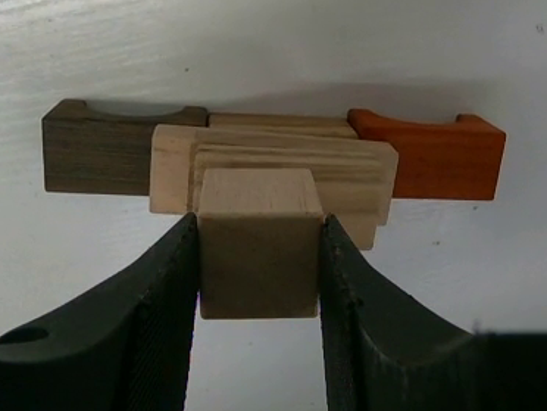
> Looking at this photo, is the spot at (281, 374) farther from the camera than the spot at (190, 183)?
yes
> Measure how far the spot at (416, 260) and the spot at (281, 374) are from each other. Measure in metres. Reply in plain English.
Around 0.090 m, point to point.
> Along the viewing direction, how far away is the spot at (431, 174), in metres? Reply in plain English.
About 0.230 m.
